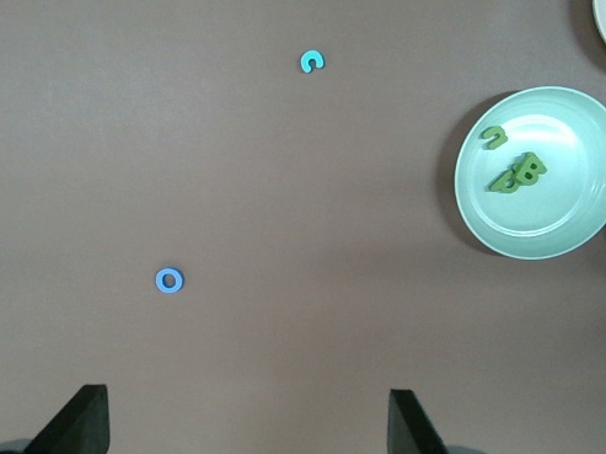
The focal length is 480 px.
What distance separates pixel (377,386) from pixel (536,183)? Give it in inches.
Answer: ~12.7 inches.
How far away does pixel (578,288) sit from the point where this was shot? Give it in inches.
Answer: ~24.2 inches.
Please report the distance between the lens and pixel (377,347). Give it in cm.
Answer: ~62.0 centimeters.
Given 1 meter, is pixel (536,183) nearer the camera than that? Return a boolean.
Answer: True
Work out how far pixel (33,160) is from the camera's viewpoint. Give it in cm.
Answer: ~55.4 centimeters.
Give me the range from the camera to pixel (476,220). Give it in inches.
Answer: ~22.7 inches.
